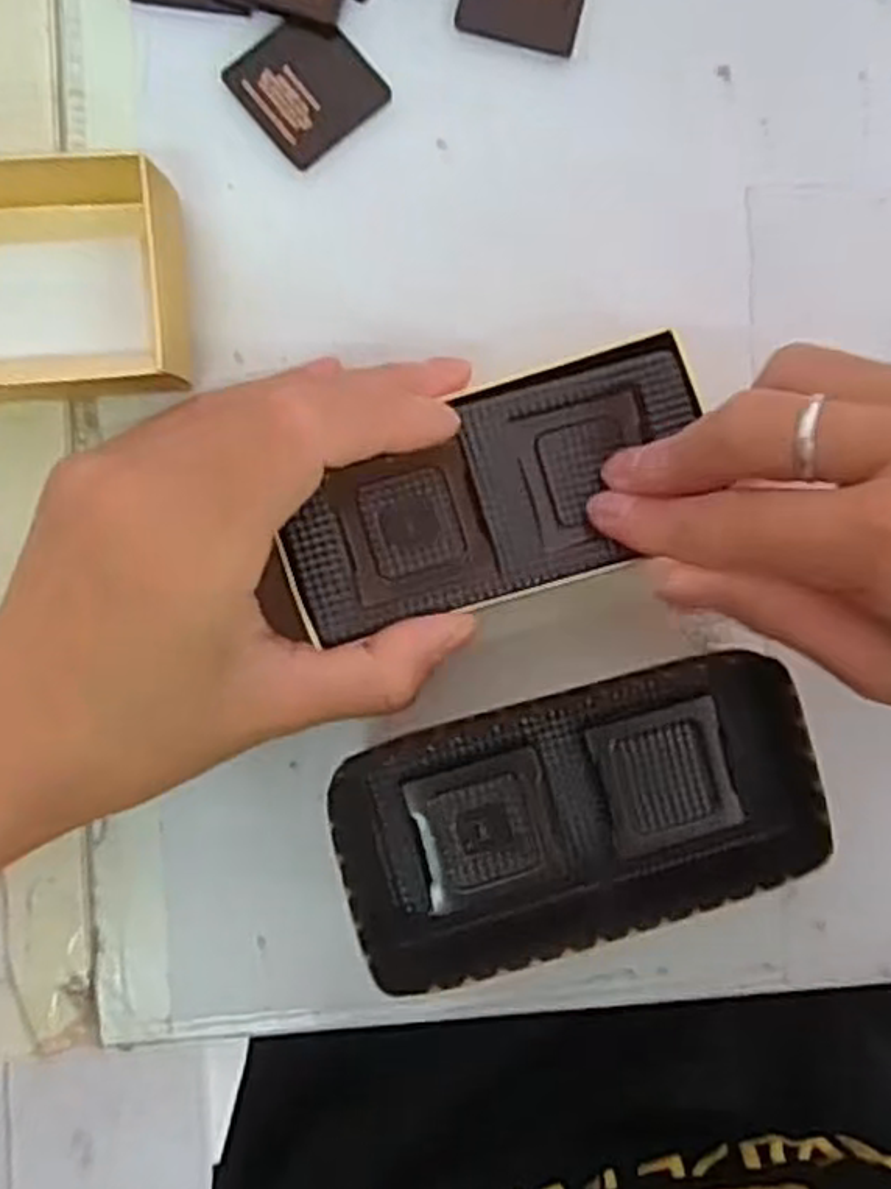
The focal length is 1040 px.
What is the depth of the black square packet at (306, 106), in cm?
28.8
